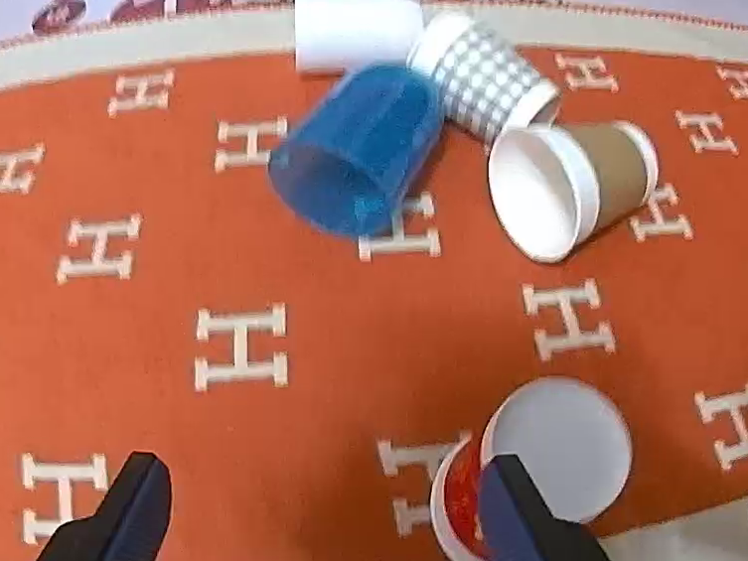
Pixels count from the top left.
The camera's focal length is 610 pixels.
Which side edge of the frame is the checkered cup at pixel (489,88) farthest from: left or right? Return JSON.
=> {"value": "left"}
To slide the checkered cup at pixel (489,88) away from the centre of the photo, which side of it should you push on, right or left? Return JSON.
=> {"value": "left"}
